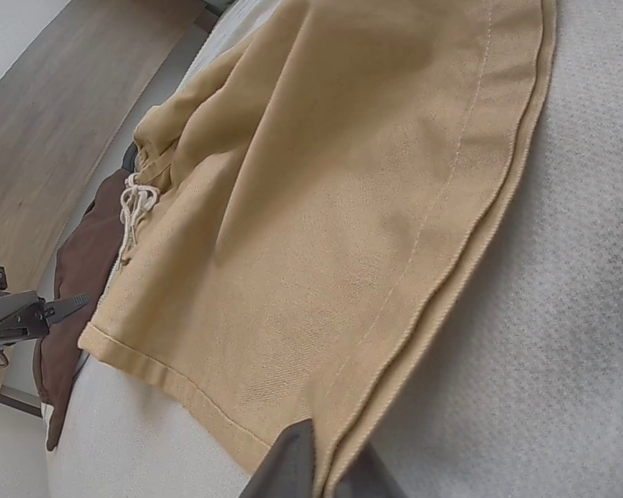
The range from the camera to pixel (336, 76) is 6.1 in.
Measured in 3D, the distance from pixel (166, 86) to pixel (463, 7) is 46.0 in.
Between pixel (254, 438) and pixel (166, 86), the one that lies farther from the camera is pixel (166, 86).
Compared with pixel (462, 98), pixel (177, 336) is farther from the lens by 3.8 in.
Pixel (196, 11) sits 45.4 in from the camera.
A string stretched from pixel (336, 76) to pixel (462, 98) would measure 2.4 in.
